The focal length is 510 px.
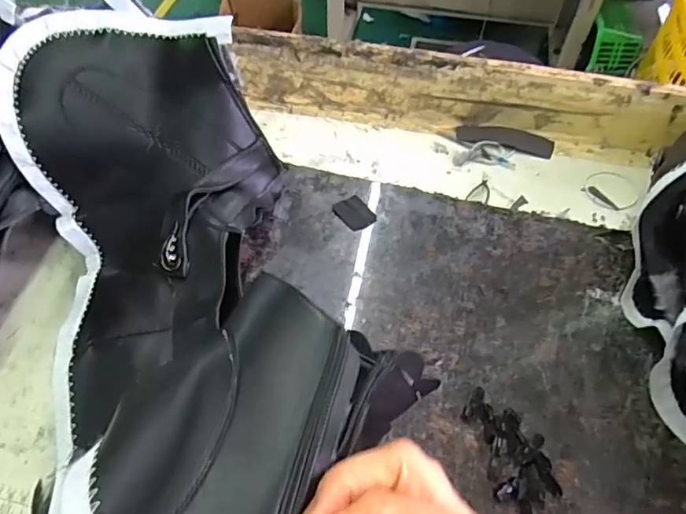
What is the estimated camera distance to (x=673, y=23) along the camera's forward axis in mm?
1127

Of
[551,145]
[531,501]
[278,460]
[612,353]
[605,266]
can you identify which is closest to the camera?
[278,460]

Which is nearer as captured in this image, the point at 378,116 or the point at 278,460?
the point at 278,460

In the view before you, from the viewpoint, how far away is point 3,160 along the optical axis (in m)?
0.412

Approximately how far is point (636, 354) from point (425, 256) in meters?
0.181

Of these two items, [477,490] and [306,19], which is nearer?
[477,490]

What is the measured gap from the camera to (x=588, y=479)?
0.345m

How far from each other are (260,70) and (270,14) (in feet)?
4.417

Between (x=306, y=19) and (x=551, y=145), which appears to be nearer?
(x=551, y=145)

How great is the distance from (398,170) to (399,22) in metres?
1.709

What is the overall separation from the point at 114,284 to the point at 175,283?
5.9 centimetres

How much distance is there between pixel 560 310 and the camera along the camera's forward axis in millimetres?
422

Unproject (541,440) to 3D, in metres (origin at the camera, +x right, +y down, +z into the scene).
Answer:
(0.141, 0.130, 0.361)

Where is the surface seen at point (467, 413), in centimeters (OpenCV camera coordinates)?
(9.0, 11.4, 37.0)

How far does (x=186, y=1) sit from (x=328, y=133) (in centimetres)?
211.1

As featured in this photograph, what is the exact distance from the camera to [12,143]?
41.1 centimetres

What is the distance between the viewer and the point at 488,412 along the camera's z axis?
14.53 inches

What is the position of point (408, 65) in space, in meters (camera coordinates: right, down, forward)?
(0.071, -0.206, 0.548)

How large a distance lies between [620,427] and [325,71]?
17.72 inches

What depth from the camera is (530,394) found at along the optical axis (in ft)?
1.246

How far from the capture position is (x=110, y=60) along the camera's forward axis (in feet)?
1.420

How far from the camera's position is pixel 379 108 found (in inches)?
23.50

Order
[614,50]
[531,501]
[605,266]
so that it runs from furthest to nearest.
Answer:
1. [614,50]
2. [605,266]
3. [531,501]
